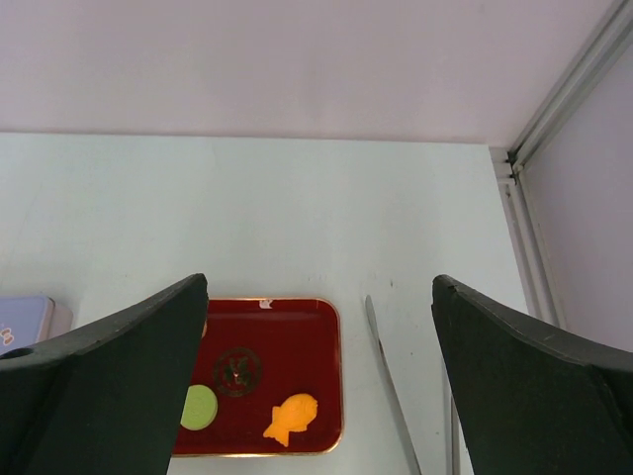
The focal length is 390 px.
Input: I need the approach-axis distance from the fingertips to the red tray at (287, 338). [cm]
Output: The red tray at (287, 338): 12 cm.
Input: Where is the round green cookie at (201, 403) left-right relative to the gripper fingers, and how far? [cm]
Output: For the round green cookie at (201, 403): 13 cm left.
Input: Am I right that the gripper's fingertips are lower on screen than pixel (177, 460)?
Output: No.
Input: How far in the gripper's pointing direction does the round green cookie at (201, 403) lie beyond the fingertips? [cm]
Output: Roughly 4 cm ahead of the tips.
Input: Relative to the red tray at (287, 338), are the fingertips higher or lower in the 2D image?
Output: In the 2D image, the fingertips appear higher than the red tray at (287, 338).
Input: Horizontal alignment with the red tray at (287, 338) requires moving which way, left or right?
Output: Left.
